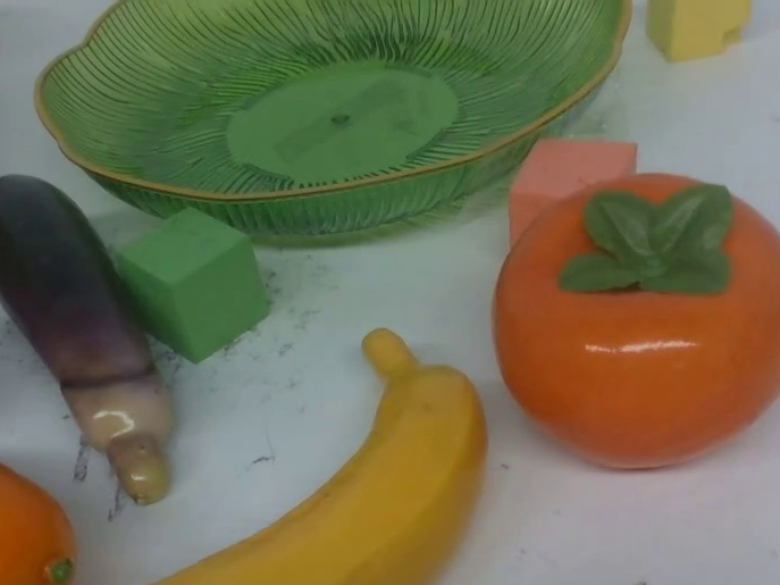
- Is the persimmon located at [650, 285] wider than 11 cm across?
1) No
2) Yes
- 1
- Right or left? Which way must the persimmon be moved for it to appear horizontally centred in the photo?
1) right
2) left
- 2
